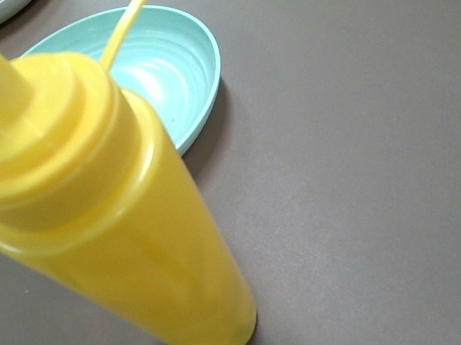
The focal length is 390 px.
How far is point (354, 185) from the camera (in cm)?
21.6
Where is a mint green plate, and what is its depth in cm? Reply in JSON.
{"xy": [168, 62], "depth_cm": 30.3}
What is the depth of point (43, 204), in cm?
6.9
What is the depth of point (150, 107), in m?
0.086
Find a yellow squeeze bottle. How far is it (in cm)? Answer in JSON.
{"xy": [69, 170], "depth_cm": 6.7}
